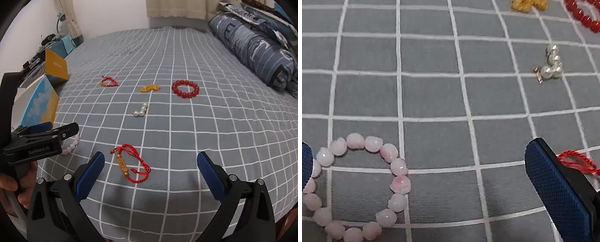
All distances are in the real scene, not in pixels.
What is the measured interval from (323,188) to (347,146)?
0.107 ft

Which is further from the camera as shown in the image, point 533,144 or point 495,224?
point 495,224

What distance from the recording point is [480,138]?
0.187 m

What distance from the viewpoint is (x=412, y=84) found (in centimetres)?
19.3

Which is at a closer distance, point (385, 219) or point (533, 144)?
point (533, 144)

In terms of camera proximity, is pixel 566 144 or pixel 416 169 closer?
pixel 416 169

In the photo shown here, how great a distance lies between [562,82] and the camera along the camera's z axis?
224mm

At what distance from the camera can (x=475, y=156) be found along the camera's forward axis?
0.181 meters

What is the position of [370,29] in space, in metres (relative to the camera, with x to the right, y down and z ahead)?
(-0.067, -0.075, 0.204)

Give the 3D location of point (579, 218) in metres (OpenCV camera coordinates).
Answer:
(0.041, 0.033, 0.073)

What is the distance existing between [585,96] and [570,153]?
0.214 feet

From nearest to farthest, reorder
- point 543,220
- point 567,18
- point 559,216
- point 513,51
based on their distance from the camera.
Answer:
point 559,216, point 543,220, point 513,51, point 567,18

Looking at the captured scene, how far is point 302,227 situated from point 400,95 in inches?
4.55

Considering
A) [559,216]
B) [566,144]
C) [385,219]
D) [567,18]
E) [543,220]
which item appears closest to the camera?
[559,216]

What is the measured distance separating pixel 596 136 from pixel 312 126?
22.9 cm

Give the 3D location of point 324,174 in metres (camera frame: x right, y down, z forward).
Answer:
(-0.081, 0.037, 0.157)

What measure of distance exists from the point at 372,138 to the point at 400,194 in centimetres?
4.1

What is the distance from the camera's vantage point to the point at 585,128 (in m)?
0.210

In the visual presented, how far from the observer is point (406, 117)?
18.3 cm

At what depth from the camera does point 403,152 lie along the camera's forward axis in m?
0.173

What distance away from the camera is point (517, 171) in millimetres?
182

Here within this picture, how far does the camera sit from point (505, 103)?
20.3 centimetres

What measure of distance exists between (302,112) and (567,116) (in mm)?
208
